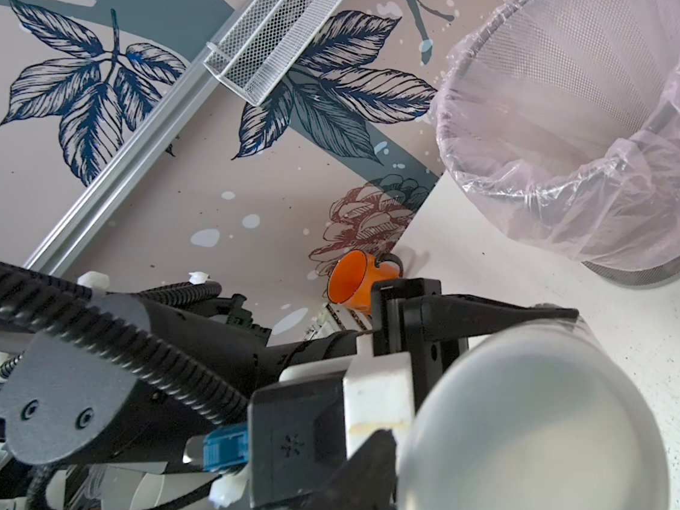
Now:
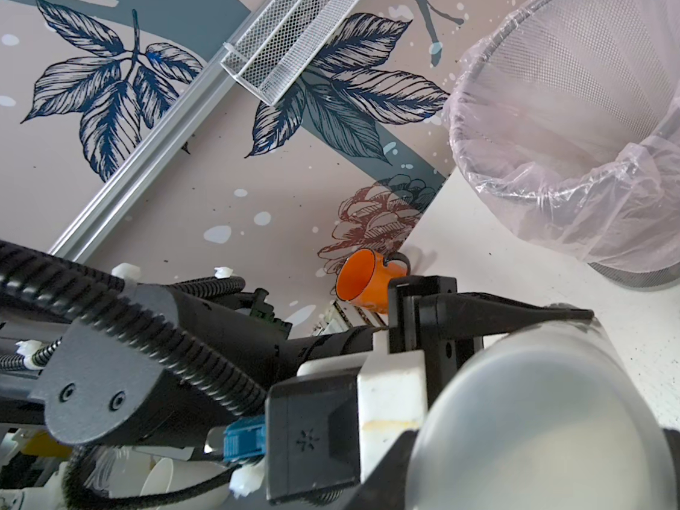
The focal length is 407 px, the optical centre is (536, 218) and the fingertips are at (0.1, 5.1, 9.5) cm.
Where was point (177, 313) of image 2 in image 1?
[149, 322]
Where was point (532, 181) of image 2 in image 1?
[519, 179]
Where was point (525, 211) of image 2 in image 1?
[514, 210]
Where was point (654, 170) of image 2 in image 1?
[644, 166]
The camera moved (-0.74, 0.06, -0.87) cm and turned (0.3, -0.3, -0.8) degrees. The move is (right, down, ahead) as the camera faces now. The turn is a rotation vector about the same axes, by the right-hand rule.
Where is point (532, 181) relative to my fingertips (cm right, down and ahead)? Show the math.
In image 1: (519, 179)
Lens distortion: small
Corrected for the turn = (519, 179) rotated by (-0.3, 0.3, 0.8) degrees = (522, 181)
Parallax in x = 522 − 532 = -10 px
Pixels from centre = 522 − 536 = -14 px
Depth = (focal length × move right − pixels from centre × move ahead) / parallax = (407 × (-0.74) − (-14) × (-0.87)) / (-10) = (-301.18 − 12.18) / (-10) = -313.36 / (-10) = 31.3 cm
Right of the camera = (x − centre x) × depth / focal length = (532 − 536) × 31.3 / 407 = -0.3 cm
Down from the camera = (y − centre y) × depth / focal length = (181 − 218) × 31.3 / 407 = -2.8 cm
Offset = (right, down, depth) − fingertips = (-0.3, -2.8, 31.3) − (0.1, 5.1, 9.5) = (-0.4, -7.9, 21.8) cm
Would closing now pinch that exact spot? no
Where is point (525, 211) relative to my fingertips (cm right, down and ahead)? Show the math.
In image 1: (514, 210)
Lens distortion: small
Corrected for the turn = (514, 210) rotated by (-0.3, 0.3, 0.8) degrees = (516, 212)
Parallax in x = 516 − 525 = -9 px, too small to triangulate
Depth by eye ≈ 31.1 cm
Right of the camera = (x − centre x) × depth / focal length = (525 − 536) × 31.1 / 407 = -0.8 cm
Down from the camera = (y − centre y) × depth / focal length = (211 − 218) × 31.1 / 407 = -0.5 cm
Offset = (right, down, depth) − fingertips = (-0.8, -0.5, 31.1) − (0.1, 5.1, 9.5) = (-0.9, -5.6, 21.6) cm
Would closing now pinch that exact spot? no
